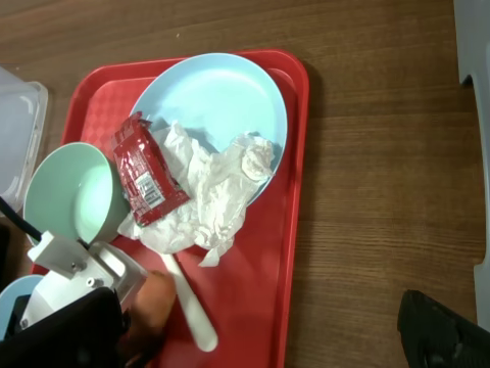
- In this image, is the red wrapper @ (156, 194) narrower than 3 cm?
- no
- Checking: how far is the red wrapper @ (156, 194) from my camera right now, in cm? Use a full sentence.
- From where the picture was taken, the red wrapper @ (156, 194) is about 31.0 cm away.
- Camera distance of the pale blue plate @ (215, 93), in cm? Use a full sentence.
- The pale blue plate @ (215, 93) lies at roughly 35.7 cm from the camera.
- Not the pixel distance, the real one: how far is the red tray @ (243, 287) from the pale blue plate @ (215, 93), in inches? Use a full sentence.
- Taking depth into account, the red tray @ (243, 287) and the pale blue plate @ (215, 93) are 7.9 in apart.
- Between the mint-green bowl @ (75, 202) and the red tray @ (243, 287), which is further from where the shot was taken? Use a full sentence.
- Comparing the mint-green bowl @ (75, 202) and the red tray @ (243, 287), the more distant object is the mint-green bowl.
